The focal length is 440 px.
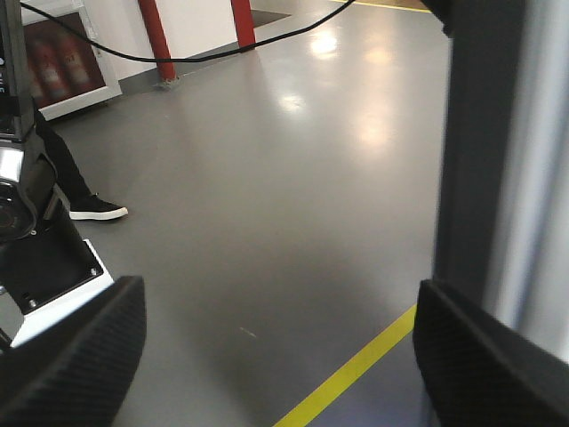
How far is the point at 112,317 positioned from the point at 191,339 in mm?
1327

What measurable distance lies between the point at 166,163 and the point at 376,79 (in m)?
1.500

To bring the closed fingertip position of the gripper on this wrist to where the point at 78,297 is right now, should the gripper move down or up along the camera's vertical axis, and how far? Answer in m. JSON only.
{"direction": "down", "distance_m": 0.078}

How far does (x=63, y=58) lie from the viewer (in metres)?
2.632

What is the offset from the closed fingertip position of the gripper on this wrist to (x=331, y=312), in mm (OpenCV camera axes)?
(153, 324, 1296)

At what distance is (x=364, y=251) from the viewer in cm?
162.9

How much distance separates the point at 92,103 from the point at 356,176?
1798 millimetres

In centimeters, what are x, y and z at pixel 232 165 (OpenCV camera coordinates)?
(-25.3, -18.6, 216.1)

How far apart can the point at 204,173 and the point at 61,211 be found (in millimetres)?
1643

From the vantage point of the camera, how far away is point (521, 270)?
19.8cm

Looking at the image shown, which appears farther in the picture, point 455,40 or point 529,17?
point 455,40

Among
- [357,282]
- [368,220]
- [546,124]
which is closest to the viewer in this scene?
[546,124]

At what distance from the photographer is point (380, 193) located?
1.908 metres

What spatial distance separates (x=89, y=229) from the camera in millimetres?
1854

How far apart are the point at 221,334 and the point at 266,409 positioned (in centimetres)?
27.4

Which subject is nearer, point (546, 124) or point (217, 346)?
point (546, 124)

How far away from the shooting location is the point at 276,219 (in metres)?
1.791

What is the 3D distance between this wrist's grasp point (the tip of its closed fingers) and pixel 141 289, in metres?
0.040

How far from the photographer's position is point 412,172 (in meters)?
2.026

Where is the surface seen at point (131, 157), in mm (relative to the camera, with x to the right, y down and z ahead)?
(-800, -236, 2310)

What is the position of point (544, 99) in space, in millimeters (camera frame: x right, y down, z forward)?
(95, -38, 161)

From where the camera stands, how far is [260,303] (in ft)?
4.729

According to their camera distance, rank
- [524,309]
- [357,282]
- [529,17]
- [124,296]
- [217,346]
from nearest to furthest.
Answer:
[124,296] < [529,17] < [524,309] < [217,346] < [357,282]

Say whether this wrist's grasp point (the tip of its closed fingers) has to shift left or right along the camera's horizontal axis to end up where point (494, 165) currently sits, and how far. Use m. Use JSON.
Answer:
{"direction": "right", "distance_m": 0.088}

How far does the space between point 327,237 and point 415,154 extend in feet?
2.471

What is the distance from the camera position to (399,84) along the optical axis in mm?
2803
